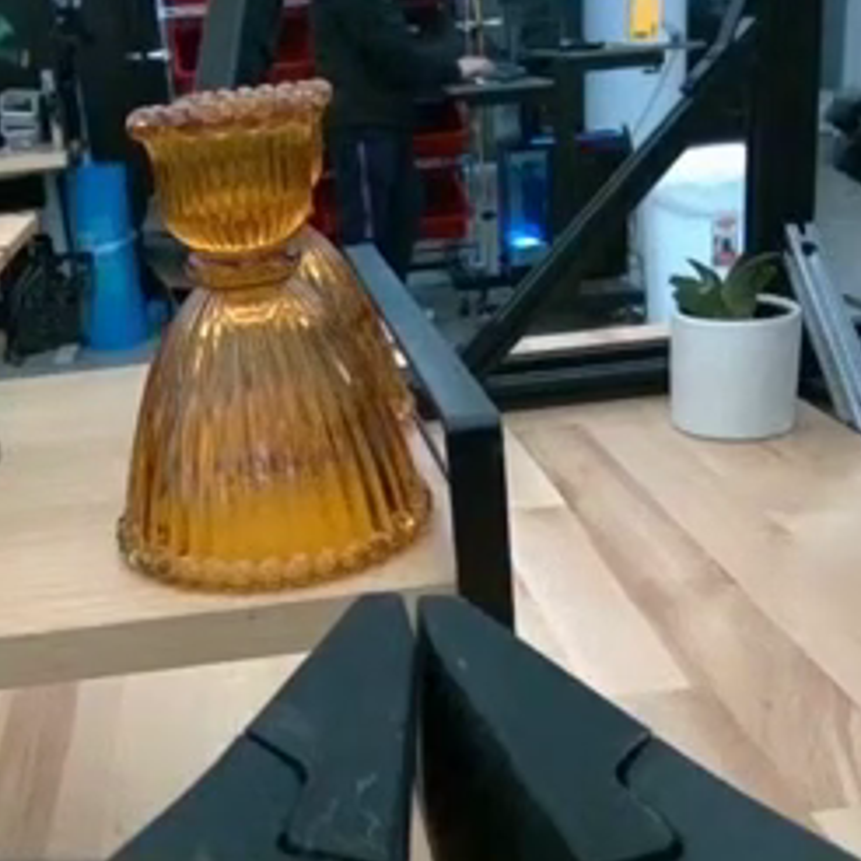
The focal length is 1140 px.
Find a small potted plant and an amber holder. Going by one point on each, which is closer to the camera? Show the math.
Small potted plant: pixel (733, 337), depth ≈ 67.0 cm
Amber holder: pixel (281, 498), depth ≈ 22.3 cm
Compare the depths: 22.3 < 67.0
Closer: amber holder
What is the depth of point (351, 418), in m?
0.229
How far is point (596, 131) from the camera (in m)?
3.364
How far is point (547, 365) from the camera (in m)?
0.791
